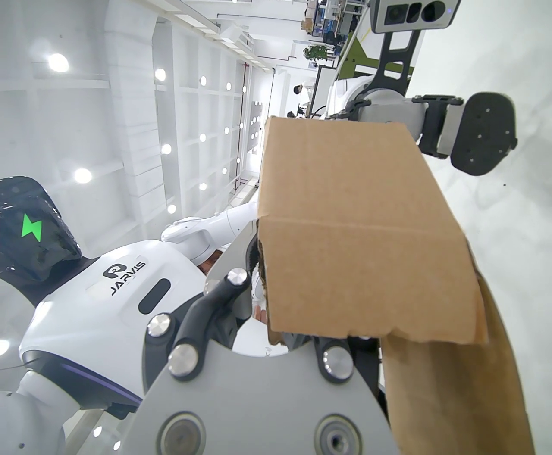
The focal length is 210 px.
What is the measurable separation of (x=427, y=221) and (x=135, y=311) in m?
0.381

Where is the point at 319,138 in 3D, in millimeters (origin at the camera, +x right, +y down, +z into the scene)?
(24, -42, 106)

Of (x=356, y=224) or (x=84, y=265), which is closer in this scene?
(x=356, y=224)

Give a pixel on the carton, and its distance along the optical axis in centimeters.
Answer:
(352, 241), 6.7 centimeters

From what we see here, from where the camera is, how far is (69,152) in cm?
311.0

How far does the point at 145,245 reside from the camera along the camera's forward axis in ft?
1.348

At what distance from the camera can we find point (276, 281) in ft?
0.202

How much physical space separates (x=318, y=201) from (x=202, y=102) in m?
5.915

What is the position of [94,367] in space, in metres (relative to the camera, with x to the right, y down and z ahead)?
(-0.244, 0.206, 0.256)

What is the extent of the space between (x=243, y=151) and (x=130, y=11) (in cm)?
426.2

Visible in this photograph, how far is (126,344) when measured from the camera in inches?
10.98

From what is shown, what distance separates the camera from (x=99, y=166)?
359.6 cm

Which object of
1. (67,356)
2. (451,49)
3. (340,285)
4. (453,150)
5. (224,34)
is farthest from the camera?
(224,34)

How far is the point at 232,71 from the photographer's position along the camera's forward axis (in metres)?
5.671

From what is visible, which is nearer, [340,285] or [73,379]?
[340,285]

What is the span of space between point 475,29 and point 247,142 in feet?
22.865

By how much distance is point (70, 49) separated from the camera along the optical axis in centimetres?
274.5

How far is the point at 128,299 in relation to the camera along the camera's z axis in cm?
30.3
